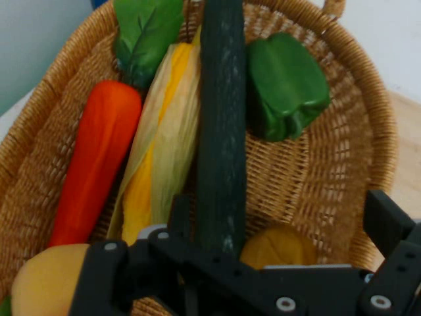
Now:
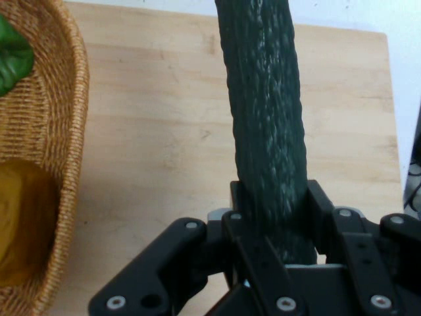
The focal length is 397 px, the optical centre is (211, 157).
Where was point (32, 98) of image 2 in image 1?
[294, 152]
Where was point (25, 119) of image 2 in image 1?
[285, 170]
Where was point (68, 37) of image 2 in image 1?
[384, 120]
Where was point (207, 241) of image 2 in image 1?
moved
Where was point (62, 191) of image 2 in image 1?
hidden
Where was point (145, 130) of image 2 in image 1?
hidden
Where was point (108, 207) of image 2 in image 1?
hidden
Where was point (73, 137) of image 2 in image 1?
hidden
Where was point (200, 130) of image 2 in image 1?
out of view
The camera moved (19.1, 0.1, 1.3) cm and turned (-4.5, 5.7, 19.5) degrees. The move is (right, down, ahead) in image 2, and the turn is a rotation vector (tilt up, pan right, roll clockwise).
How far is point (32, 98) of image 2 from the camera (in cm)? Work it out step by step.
Match in image 1: (294, 152)
Lens distortion: small
Corrected for the turn = (294, 152) rotated by (4.5, -5.7, -19.5) degrees = (243, 101)
Parallax in x = 243 - 32 = 211 px
Pixels from centre = 243 - 211 = 32 px
Depth = (focal length × move right - pixels from centre × move ahead) / parallax = (397 × 19.1 - 32 × 1.3) / 211 = (7582.7 - 41.6) / 211 = 7541.1 / 211 = 35.7 cm
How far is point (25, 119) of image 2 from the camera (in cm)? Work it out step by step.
Match in image 1: (285, 170)
Lens distortion: small
Corrected for the turn = (285, 170) rotated by (4.5, -5.7, -19.5) degrees = (240, 121)
Parallax in x = 240 - 25 = 215 px
Pixels from centre = 240 - 211 = 29 px
Depth = (focal length × move right - pixels from centre × move ahead) / parallax = (397 × 19.1 - 29 × 1.3) / 215 = (7582.7 - 37.7) / 215 = 7545 / 215 = 35.1 cm
